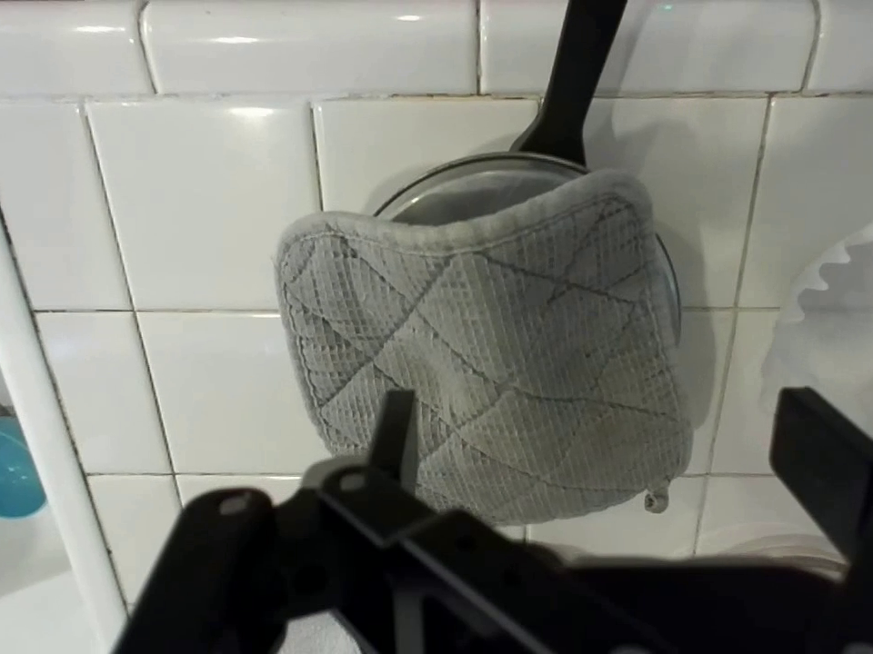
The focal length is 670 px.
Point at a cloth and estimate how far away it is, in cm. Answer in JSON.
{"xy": [496, 312], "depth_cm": 23.6}
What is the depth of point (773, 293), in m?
0.36
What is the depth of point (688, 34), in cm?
30.7
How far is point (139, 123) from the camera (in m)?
0.33
